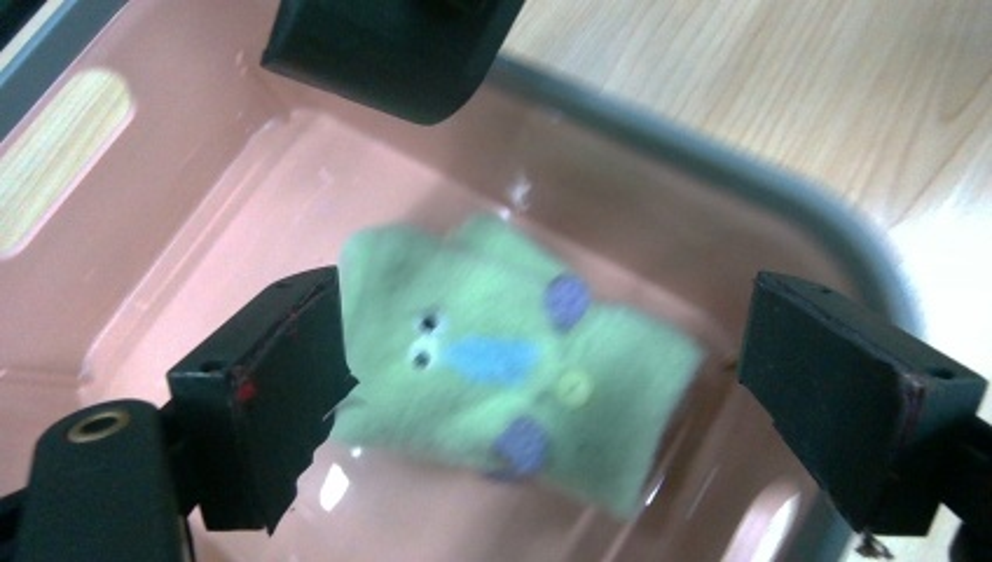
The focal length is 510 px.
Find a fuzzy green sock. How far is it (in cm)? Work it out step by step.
Position in the image: (525, 380)
Edges: (478, 468), (536, 246)
Span in the image = √((536 − 478)² + (468 − 246)²) = 229 px
Physical span ≈ 7.0 cm
Distance from the camera = focal length × physical span ÷ span in the image = 510 × 7.0 ÷ 229 = 15.6 cm
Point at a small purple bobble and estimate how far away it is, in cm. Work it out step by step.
Position in the image: (567, 296)
Edges: (551, 315), (584, 282)
Span in the image = √((584 − 551)² + (315 − 282)²) = 47 px
Physical span ≈ 1.5 cm
Distance from the camera = focal length × physical span ÷ span in the image = 510 × 1.5 ÷ 47 = 16.3 cm
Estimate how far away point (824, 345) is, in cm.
7.4
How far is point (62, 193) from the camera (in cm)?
19.5
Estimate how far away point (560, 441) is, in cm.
14.3
